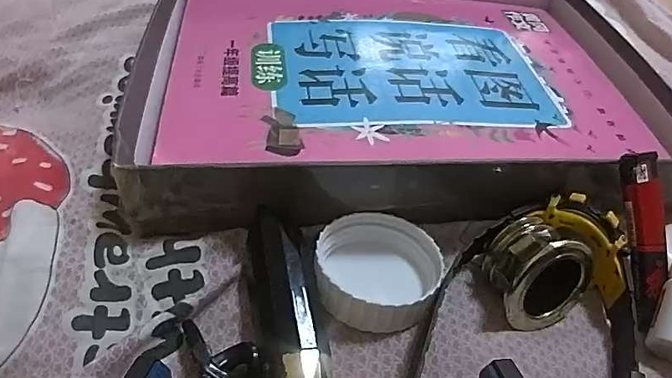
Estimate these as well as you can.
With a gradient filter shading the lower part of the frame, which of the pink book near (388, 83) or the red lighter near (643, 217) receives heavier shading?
The red lighter.
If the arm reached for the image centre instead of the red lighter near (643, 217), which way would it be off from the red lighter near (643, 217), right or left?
Left.
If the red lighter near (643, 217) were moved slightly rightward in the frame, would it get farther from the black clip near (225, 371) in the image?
Yes.
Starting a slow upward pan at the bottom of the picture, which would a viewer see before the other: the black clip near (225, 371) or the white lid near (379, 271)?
The black clip.
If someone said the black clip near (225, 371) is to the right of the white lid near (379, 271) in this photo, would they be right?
No.
